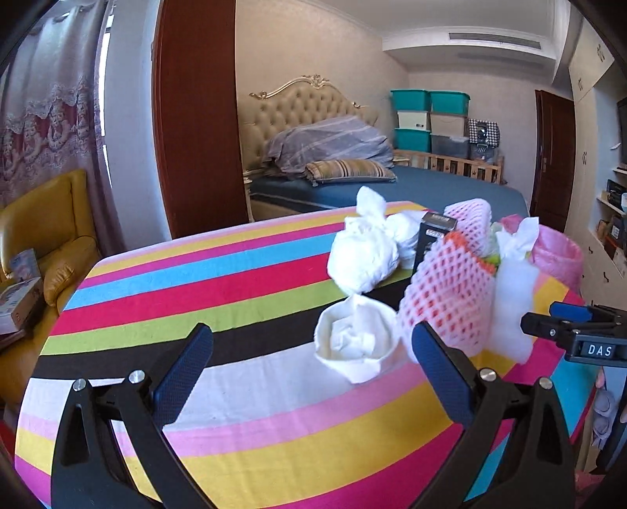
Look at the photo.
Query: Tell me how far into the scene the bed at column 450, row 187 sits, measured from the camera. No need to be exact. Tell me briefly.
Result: 1360 mm, roughly.
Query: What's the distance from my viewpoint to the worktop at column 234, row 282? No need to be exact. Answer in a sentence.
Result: I'd say 303 mm.
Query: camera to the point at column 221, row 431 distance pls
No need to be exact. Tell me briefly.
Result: Roughly 130 mm from the viewpoint.
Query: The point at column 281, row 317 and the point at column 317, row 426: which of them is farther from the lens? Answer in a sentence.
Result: The point at column 281, row 317 is further.
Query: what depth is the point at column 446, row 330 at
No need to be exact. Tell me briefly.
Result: About 140 mm.
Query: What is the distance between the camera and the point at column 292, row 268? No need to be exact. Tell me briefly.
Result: Somewhere near 331 mm.
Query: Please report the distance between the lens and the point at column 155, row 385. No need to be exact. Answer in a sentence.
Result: Its depth is about 58 mm.
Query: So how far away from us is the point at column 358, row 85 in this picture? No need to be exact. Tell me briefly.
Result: 2459 mm from the camera.
